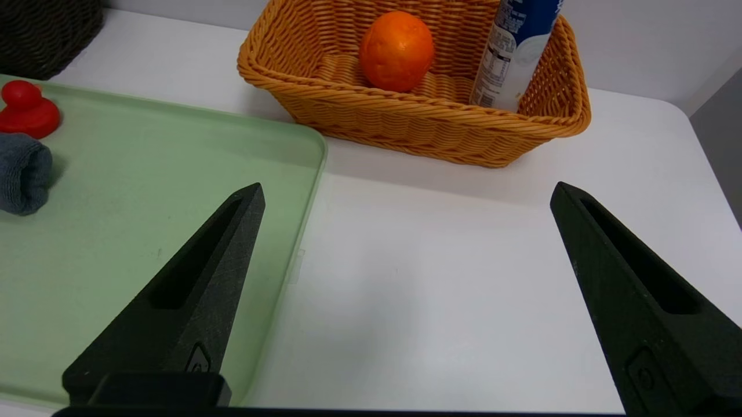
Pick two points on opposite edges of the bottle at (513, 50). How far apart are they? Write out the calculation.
Real size ≈ 4.6 cm
Edge pixels: (488, 42), (539, 59)
Size in pixels = √((539 − 488)² + (59 − 42)²) = 54 px
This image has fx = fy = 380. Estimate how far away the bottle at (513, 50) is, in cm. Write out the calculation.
Distance from the camera = focal length × real size / size in pixels = 380 × 4.6 / 54 = 32.4 cm
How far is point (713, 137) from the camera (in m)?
0.578
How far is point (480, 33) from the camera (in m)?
0.411
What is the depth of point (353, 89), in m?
0.291
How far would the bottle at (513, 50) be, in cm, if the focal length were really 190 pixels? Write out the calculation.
Distance from the camera = focal length × real size / size in pixels = 190 × 4.6 / 54 = 16.2 cm
